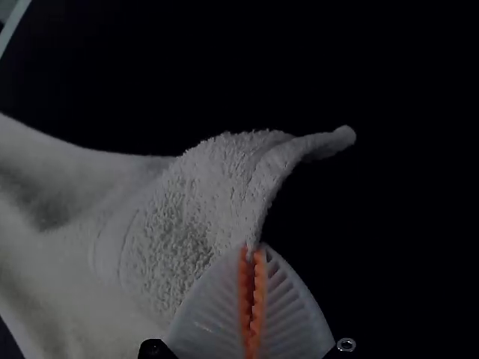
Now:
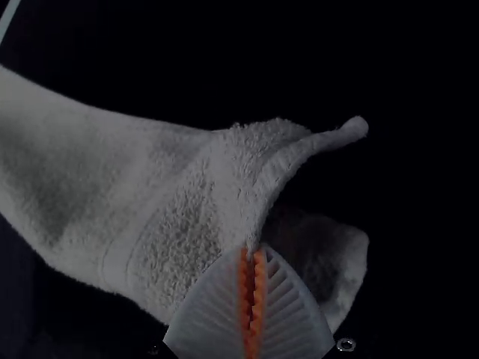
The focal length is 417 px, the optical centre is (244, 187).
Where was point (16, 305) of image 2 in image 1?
out of view
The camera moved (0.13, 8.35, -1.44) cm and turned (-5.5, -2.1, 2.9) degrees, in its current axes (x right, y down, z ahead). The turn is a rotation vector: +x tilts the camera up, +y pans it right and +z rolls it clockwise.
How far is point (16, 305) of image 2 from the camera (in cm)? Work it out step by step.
Same point in image 1: out of view, so can't triangulate
Estimated depth ~ 35.0 cm
